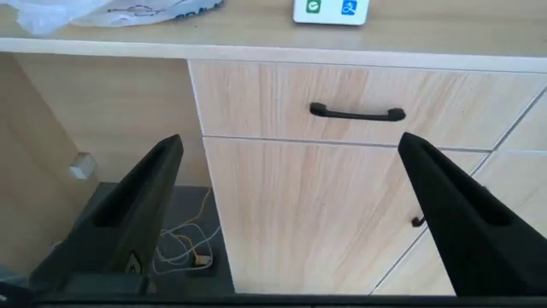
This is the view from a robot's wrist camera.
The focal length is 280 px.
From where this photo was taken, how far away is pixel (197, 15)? ~39.5 cm
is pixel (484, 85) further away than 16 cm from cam yep
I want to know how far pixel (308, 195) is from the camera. ~56.1 cm
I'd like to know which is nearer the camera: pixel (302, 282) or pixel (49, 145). pixel (302, 282)
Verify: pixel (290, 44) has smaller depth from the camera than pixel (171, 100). yep
